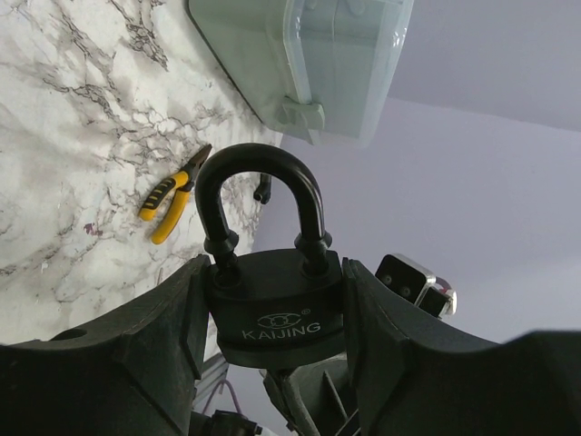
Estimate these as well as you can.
Between the black padlock near (272, 314) and point (142, 140), the object deeper in the scene is point (142, 140).
Of the shackle near (259, 168) and point (137, 41), the one sitting further away is point (137, 41).
Point (510, 36) is at a depth of 25 inches.
From the viewpoint of this photo, point (383, 122) is 36 inches away.
Point (550, 105) lies at roughly 32 inches from the camera.
Along the camera's viewing axis, point (358, 201) is 35 inches out.
The estimated depth of point (484, 285) from the camera is 33 inches.
